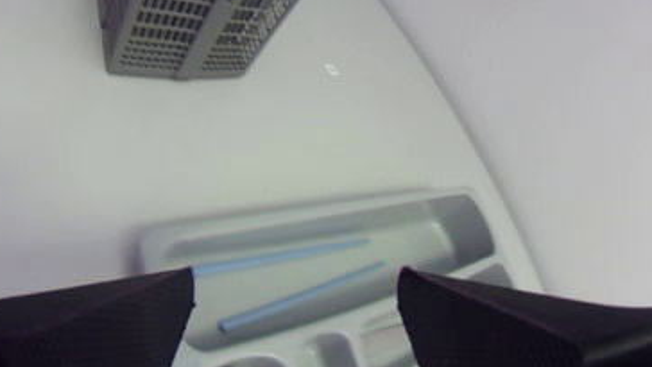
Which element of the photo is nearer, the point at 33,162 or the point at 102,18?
the point at 33,162

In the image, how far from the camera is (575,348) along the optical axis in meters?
0.045

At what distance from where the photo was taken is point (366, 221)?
0.360m

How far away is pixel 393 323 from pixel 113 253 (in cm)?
24.2

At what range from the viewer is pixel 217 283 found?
0.274 m

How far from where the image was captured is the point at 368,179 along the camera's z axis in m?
0.434

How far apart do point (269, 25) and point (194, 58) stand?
7.4 cm

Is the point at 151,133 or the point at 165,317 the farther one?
the point at 151,133

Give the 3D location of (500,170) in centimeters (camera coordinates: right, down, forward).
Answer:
(29.0, -1.9, 63.3)

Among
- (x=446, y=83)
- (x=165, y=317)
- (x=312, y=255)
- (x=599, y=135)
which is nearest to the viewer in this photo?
(x=165, y=317)

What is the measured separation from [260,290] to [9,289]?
177mm

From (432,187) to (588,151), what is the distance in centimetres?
26.6

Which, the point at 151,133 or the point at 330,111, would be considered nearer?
the point at 151,133

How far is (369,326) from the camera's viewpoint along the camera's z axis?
1.085ft

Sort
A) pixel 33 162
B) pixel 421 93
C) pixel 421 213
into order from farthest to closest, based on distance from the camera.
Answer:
pixel 421 93 > pixel 421 213 > pixel 33 162

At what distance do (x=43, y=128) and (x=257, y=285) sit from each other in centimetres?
20.0

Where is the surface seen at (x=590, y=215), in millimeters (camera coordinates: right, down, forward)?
(402, 51, 524)

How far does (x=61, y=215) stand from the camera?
22.8cm

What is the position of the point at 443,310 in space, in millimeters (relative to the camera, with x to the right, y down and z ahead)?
(26, 28, 86)

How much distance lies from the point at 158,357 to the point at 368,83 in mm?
502

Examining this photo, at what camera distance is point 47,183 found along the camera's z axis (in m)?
0.230

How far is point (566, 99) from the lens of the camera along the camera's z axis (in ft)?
1.762

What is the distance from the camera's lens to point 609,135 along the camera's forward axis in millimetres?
492
